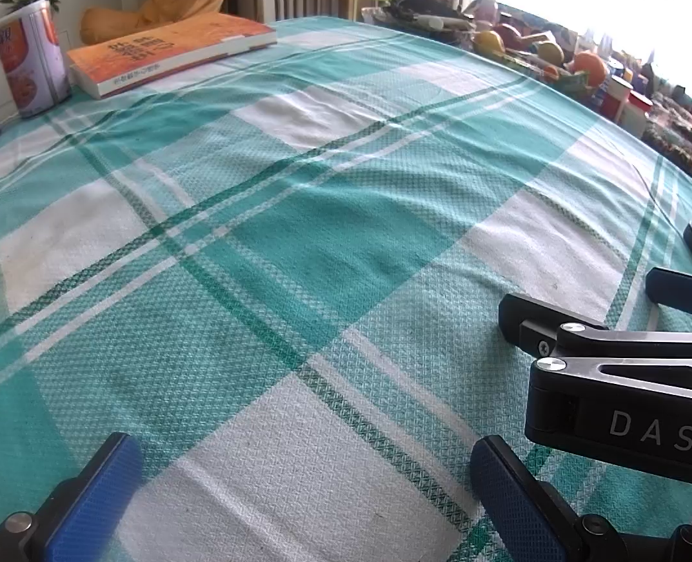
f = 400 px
lens-to-pixel <53, 232> distance (centimeters): 16.4
pixel <591, 162> depth estimate (centimeters): 26.0
camera-to-pixel <171, 551> distance (centimeters): 8.1
distance from camera to pixel <474, 404> (centimeters): 12.1
depth to pixel <118, 560> (centimeters): 7.6
